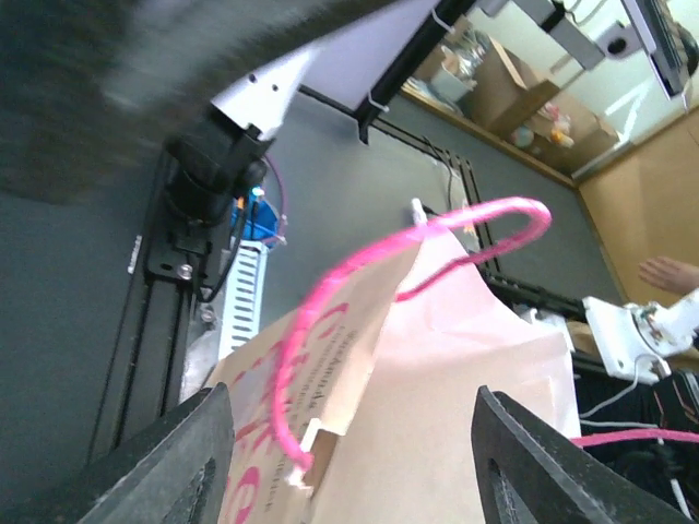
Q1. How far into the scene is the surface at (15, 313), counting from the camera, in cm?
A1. 33.8 centimetres.

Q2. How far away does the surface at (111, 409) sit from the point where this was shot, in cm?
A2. 34.2 centimetres.

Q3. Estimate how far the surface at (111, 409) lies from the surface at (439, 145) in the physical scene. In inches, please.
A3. 29.4 inches.

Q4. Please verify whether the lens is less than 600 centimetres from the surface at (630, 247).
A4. Yep.

